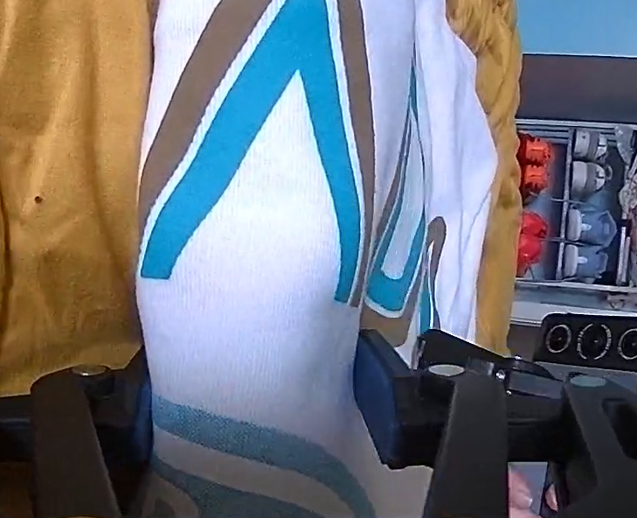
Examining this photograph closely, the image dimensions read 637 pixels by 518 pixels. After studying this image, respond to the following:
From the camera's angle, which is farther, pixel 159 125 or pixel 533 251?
pixel 533 251

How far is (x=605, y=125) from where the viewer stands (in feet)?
5.859

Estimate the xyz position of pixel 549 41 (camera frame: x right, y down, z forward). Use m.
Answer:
(0.604, -0.545, 1.550)

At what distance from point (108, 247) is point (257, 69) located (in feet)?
0.134

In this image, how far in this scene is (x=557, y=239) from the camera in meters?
1.818

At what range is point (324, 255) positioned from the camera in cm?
11.1

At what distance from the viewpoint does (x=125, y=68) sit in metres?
0.107

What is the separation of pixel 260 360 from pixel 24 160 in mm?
51

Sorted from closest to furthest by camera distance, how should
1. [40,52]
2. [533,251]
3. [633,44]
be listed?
[40,52] → [633,44] → [533,251]

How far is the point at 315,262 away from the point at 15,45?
0.061 meters

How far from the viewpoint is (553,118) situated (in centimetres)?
188.6

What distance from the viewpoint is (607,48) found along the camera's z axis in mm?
1487

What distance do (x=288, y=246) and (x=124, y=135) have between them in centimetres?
3.5

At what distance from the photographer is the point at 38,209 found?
0.334 feet

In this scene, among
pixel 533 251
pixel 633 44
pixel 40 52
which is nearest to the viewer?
pixel 40 52

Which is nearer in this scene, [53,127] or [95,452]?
[95,452]

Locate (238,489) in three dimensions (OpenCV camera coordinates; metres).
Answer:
(-0.014, 0.042, 0.113)

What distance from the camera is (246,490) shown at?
0.114 metres

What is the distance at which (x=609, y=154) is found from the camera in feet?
5.810

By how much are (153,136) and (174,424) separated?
50 millimetres

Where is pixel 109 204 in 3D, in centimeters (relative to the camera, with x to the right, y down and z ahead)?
(-3.7, -0.9, 11.1)

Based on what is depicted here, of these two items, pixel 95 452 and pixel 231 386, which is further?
pixel 231 386
